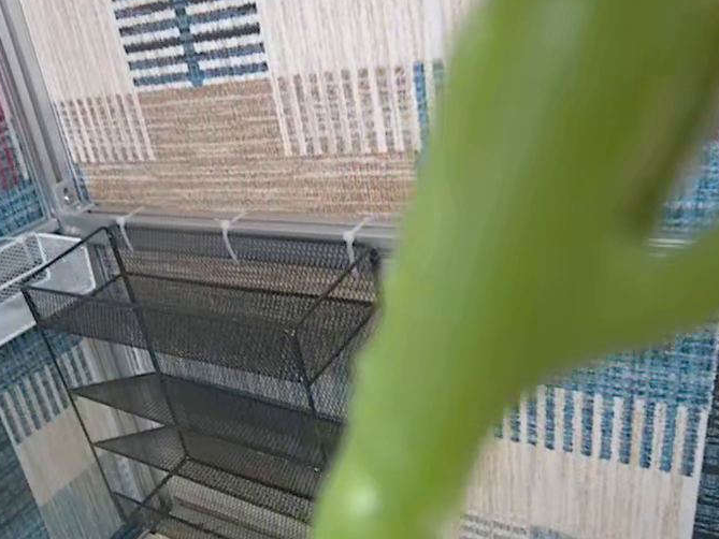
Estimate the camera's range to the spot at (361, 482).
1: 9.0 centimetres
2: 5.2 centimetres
2: 5.2 centimetres
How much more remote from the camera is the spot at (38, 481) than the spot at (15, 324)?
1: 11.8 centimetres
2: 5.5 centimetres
1: 11.8 centimetres
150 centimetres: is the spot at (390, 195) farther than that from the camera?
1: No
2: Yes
1: No
